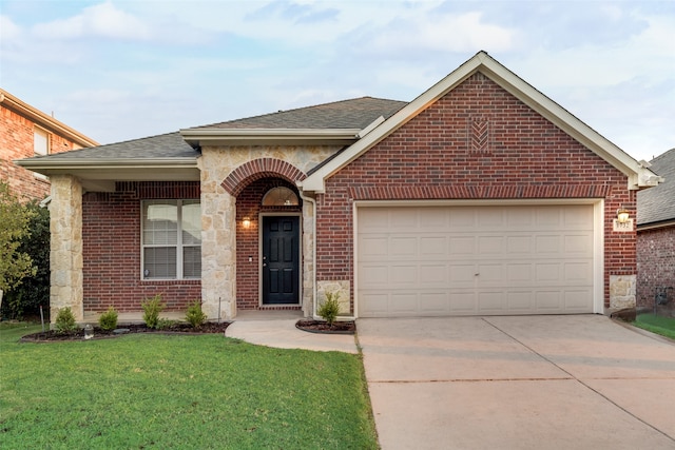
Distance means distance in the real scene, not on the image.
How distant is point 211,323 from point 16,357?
3.25m

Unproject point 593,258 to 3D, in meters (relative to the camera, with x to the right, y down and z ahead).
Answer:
(5.21, 0.69, 9.02)

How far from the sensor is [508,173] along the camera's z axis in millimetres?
8688

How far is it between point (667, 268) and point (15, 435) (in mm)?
14997

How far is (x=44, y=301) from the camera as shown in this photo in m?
10.8

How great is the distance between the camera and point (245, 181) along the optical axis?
9.18 metres

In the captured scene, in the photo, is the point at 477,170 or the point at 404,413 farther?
the point at 477,170

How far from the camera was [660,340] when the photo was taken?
7160 millimetres

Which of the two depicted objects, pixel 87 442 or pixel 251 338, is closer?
pixel 87 442

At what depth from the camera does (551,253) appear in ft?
29.7

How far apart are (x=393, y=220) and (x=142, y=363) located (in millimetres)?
5250

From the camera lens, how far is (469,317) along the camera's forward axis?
886 cm

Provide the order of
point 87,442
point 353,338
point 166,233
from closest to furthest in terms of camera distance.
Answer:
point 87,442
point 353,338
point 166,233

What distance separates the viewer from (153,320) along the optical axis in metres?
8.41

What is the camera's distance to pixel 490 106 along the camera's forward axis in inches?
343

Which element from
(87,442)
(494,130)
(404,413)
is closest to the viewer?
(87,442)

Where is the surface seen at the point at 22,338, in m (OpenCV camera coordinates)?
(-5.63, 2.04, 7.92)

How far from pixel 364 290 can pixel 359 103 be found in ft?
20.3

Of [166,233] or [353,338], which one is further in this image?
[166,233]

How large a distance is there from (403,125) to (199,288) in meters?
6.09

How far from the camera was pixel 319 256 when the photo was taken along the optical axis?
860cm

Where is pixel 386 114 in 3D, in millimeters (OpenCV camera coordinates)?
(1241, -2802, 11219)

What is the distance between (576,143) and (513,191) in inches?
61.6
